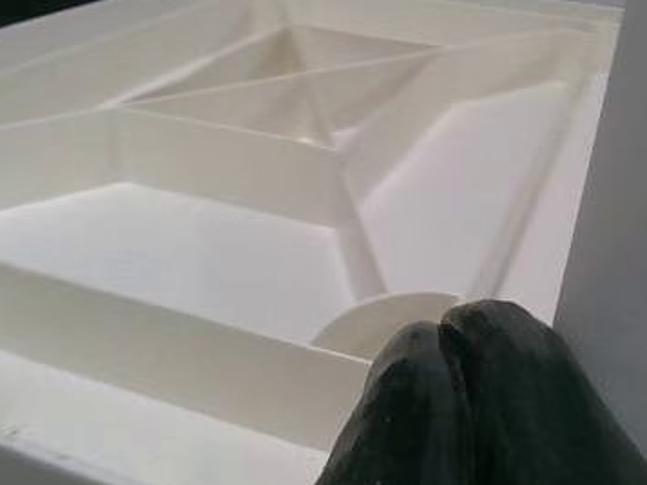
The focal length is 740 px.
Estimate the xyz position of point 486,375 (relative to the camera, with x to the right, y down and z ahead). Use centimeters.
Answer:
(1.7, 1.4, 7.6)

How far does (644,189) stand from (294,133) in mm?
256

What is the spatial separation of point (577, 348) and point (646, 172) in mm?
24

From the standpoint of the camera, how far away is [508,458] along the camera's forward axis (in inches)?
2.47

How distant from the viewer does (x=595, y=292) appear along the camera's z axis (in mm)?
81

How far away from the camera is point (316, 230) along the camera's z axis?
256 millimetres

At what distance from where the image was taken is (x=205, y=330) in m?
0.14

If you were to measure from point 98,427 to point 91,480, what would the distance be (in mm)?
17

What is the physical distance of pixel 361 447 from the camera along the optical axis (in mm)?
69

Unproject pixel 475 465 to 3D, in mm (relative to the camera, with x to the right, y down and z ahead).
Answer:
(14, 20, 65)

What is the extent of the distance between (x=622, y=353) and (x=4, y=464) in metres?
0.11

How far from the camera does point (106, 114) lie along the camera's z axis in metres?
0.27

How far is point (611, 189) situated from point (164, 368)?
0.10m

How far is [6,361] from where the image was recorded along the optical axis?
0.16 meters

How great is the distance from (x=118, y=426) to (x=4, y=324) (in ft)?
0.12

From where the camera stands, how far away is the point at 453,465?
64mm

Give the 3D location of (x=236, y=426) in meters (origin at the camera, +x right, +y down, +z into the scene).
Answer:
(-0.017, 0.037, 0.149)

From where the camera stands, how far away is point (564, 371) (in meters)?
0.08
